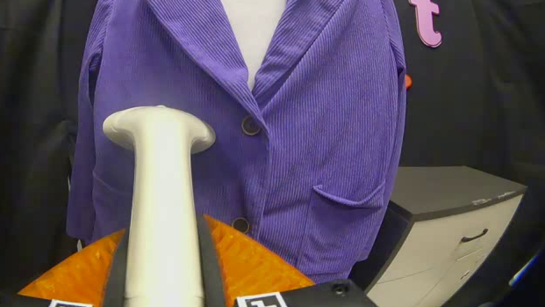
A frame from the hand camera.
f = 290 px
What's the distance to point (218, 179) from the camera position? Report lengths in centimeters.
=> Roughly 32.3 cm.
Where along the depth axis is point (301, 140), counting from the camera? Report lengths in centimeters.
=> It's roughly 32.9 cm from the lens.
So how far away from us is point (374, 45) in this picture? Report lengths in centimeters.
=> The camera is 33.9 cm from point (374, 45).
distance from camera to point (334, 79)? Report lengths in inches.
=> 13.2 in from the camera.
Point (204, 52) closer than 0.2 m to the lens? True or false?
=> False.
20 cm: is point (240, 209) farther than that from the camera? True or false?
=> True.
